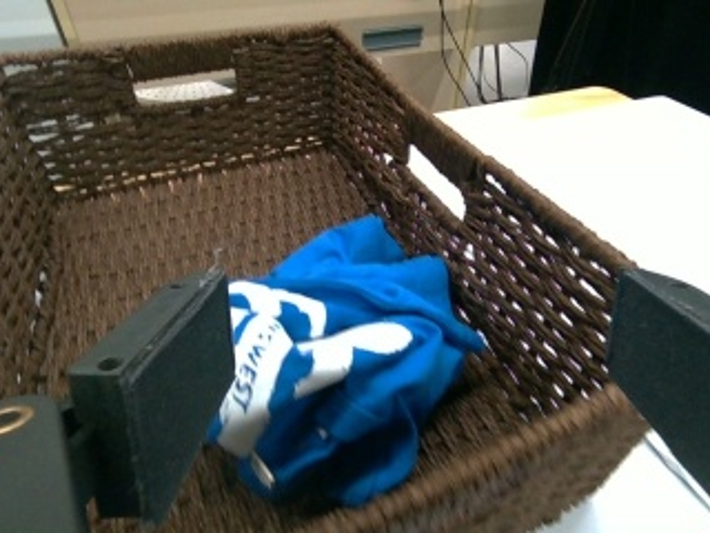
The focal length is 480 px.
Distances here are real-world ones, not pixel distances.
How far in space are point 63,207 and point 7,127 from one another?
0.275 ft

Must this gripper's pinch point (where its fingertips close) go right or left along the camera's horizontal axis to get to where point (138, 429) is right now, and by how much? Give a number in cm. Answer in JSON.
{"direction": "left", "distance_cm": 4.2}

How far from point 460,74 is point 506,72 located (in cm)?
20.5

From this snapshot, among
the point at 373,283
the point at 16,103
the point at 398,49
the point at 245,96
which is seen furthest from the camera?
the point at 398,49

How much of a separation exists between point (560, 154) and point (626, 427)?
0.38 metres

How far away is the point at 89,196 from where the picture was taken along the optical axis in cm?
41.7

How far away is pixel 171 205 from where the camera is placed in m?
0.41

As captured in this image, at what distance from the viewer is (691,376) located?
73mm

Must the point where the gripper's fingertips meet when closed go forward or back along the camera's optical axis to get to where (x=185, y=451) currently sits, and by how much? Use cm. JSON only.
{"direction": "back", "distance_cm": 3.7}

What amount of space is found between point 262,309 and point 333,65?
0.29m

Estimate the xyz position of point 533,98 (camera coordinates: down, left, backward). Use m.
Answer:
(-0.220, -0.235, -0.623)

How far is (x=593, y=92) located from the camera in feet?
2.13

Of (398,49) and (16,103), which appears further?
(398,49)

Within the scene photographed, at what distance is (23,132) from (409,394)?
0.35 metres

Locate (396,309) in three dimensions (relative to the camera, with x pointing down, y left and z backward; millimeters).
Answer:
(21, -21, -239)

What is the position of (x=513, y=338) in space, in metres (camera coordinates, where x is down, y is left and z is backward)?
(0.039, -0.087, -0.261)

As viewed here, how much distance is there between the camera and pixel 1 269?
27.1cm

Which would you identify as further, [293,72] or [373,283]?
[293,72]

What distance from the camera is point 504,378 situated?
0.894 ft

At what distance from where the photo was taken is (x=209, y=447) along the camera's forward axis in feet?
0.82

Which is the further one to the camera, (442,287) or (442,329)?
(442,287)

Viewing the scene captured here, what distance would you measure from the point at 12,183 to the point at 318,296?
23.1 centimetres

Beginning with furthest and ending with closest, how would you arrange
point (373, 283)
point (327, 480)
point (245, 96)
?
point (245, 96) > point (373, 283) > point (327, 480)

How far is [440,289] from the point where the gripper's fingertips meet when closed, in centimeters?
17.9

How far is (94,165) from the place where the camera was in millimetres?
406

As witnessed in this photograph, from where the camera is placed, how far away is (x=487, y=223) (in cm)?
26.6

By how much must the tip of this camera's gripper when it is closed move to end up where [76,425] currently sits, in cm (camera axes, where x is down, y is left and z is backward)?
(1.4, 5.0, 4.8)
